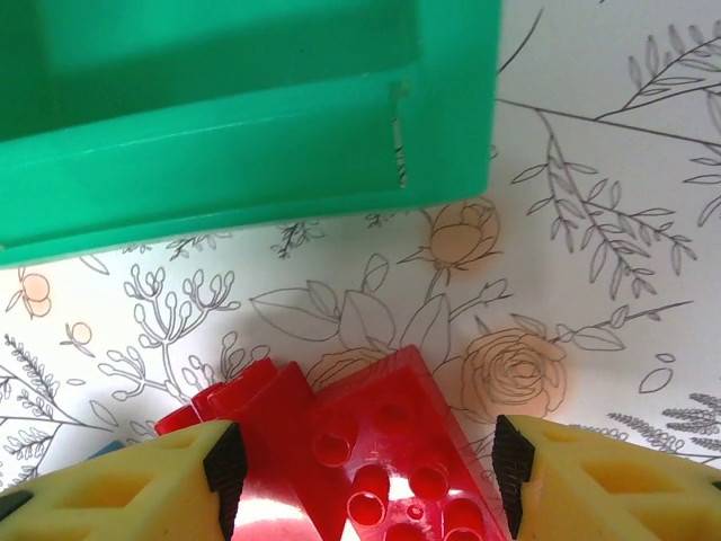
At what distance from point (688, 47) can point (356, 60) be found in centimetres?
7.7

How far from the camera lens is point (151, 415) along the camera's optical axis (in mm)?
132

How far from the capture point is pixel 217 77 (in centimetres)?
11.5

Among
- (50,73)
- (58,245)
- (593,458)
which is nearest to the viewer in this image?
(593,458)

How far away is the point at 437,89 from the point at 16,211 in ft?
0.28

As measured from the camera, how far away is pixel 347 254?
0.12 meters

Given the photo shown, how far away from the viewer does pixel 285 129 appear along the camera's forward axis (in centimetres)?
7.5

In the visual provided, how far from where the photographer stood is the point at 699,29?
9.9cm

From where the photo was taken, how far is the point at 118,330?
13.1cm

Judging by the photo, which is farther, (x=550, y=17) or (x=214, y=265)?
(x=214, y=265)

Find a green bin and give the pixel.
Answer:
(227, 148)

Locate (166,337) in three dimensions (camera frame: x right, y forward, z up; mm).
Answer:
(-58, 129, -20)

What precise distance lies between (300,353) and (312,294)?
0.02 metres

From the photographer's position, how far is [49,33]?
0.12 meters

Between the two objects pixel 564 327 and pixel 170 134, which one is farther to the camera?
pixel 564 327

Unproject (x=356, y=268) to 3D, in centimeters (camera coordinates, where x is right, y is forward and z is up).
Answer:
(-0.2, 11.7, 0.0)

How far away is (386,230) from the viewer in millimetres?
115

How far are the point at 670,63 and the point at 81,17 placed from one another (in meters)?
0.15
